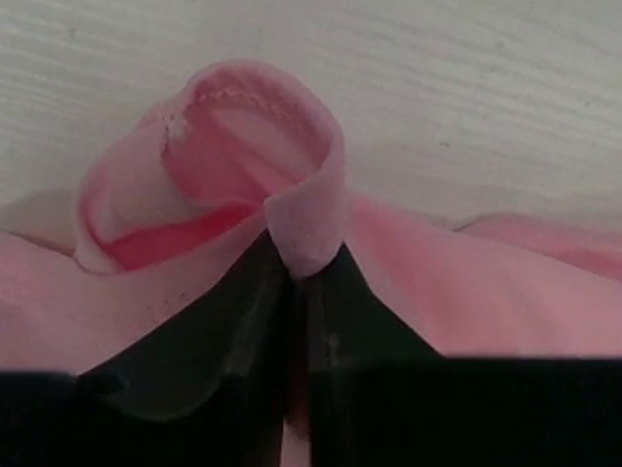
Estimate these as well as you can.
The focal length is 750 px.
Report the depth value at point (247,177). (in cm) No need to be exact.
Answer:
18 cm
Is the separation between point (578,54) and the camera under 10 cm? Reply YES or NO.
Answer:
NO
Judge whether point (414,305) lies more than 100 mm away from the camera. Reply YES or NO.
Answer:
YES
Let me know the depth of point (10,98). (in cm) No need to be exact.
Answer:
18 cm
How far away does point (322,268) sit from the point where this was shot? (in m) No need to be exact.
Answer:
0.12 m
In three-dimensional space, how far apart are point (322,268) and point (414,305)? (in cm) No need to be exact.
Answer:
8 cm
